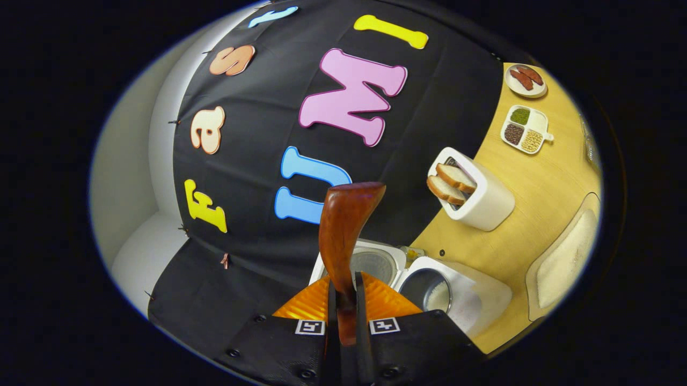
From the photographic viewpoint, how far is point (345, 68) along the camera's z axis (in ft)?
1.359

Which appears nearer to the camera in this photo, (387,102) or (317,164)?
(387,102)

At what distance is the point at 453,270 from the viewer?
26.1 cm

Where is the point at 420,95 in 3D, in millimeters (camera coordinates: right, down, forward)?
(257, -389, 445)

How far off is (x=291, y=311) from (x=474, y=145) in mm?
760

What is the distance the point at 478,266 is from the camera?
321 millimetres

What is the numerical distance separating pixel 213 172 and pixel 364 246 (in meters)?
0.726

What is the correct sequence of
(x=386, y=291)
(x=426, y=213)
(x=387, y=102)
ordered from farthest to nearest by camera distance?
(x=426, y=213)
(x=387, y=102)
(x=386, y=291)

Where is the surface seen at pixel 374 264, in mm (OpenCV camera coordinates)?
(71, 185, 380)

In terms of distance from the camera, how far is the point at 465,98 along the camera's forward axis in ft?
1.353

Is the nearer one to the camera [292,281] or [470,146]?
[470,146]

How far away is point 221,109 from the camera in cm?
47.8

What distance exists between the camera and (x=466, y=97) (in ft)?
1.340

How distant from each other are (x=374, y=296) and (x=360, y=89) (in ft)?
1.958

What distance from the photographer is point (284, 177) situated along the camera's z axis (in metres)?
0.626

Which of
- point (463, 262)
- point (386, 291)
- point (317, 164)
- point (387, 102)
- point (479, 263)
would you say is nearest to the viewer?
point (386, 291)

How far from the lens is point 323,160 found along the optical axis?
1.958ft

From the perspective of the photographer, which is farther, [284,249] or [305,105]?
[284,249]

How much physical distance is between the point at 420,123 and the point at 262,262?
37.82 inches

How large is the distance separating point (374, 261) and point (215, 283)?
1.000 meters

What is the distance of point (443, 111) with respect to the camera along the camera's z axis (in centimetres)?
46.1

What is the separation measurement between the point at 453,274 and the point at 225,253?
95.9 centimetres

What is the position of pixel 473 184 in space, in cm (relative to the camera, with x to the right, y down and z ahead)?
(28.3, -3.1, 30.0)
